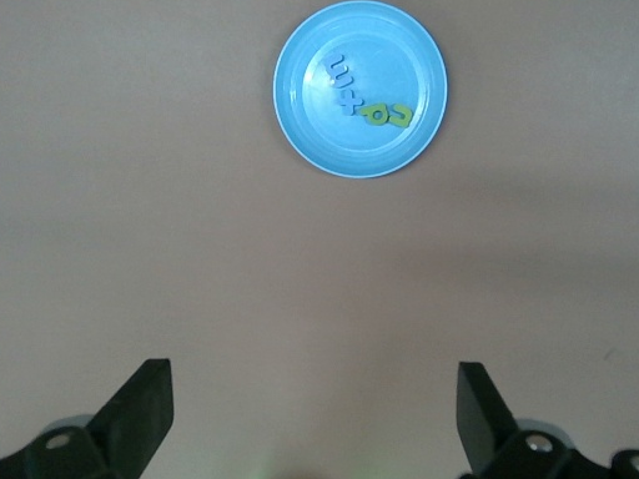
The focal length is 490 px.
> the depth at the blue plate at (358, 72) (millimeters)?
568 millimeters.
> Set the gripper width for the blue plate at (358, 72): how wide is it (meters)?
0.198 meters.
